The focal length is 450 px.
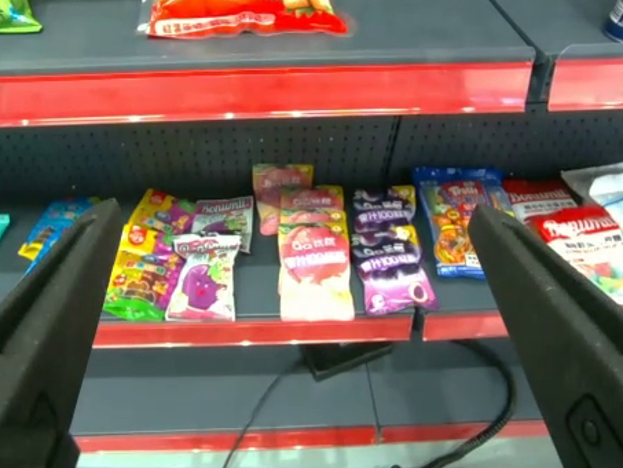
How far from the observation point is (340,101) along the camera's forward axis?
0.386 m

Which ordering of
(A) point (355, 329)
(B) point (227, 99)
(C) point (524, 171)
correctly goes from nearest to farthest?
(B) point (227, 99) → (A) point (355, 329) → (C) point (524, 171)

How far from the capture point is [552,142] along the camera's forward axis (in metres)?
0.883

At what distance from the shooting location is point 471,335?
2.405 ft

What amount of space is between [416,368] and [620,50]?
0.818m

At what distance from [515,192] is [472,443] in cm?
52.7

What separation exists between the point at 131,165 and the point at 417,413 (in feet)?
2.619

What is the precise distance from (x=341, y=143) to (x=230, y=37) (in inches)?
17.65

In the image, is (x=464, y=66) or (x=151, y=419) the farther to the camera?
(x=151, y=419)

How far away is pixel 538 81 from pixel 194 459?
3.143 feet

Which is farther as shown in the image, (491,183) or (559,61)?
(491,183)

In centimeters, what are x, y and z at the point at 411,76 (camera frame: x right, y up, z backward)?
(8.1, 13.1, -38.4)

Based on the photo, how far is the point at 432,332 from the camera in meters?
0.722

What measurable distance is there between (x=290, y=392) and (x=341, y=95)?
78.6 centimetres

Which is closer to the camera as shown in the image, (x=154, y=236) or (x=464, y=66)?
(x=464, y=66)

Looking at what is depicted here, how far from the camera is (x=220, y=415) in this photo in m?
0.961

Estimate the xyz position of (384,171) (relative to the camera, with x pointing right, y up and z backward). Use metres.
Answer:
(0.134, 0.119, -0.875)

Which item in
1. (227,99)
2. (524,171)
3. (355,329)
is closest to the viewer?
(227,99)

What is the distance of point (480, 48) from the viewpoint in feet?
1.303

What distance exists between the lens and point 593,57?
1.302 feet

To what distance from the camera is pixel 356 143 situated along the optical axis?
83.1 centimetres

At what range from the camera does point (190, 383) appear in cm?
99.3

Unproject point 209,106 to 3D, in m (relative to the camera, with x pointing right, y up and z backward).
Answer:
(-0.087, 0.108, -0.375)
